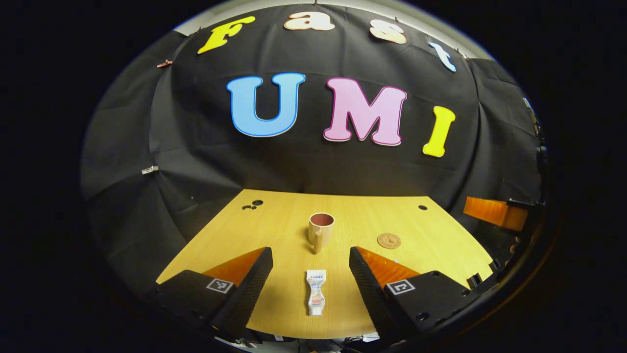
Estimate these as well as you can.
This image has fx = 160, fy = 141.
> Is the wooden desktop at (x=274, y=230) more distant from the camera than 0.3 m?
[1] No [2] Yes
[2]
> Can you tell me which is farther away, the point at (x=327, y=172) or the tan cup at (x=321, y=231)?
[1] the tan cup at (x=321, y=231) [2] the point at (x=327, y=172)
[2]
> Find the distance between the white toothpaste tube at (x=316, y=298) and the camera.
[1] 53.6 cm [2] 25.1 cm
[2]
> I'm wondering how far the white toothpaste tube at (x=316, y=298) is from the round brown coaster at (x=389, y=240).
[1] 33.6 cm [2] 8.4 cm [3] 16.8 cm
[1]
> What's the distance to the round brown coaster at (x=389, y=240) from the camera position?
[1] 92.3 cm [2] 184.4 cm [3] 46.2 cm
[3]
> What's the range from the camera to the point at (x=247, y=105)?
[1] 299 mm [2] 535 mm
[2]
